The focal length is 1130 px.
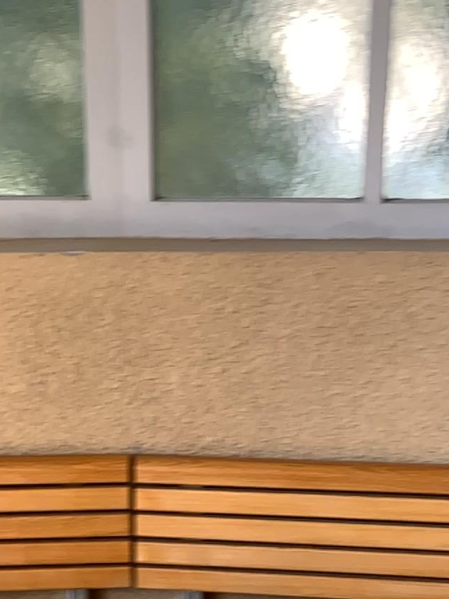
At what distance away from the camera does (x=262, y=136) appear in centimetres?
257

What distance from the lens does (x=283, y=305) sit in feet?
8.03

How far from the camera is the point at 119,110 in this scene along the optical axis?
253 centimetres

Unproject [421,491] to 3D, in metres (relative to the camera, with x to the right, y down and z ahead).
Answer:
(0.42, 0.41, 2.41)

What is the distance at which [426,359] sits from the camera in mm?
2445

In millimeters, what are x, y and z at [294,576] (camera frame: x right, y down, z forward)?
(157, 616, 2475)

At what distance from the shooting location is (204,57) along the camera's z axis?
100 inches

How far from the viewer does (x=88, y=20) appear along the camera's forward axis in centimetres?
250

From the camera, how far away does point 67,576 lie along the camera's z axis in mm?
2497

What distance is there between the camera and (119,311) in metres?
2.46

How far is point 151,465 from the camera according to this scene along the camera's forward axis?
8.07 feet

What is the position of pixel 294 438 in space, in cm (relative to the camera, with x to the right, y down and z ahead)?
(16, 31, 250)
